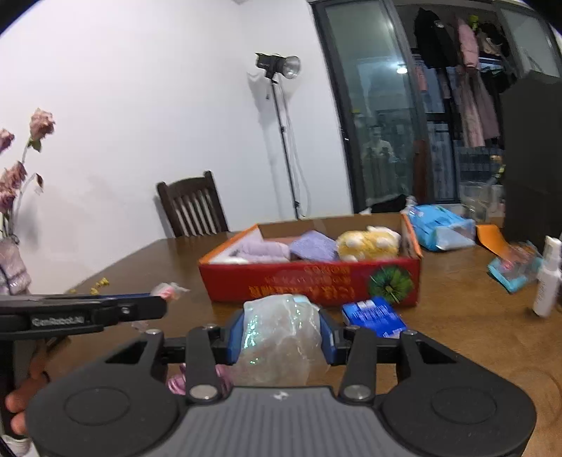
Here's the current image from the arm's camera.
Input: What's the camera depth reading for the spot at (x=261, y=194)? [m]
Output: 1.88m
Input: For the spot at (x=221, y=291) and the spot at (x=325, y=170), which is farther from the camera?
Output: the spot at (x=325, y=170)
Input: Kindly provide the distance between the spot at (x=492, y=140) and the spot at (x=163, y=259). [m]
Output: 3.41m
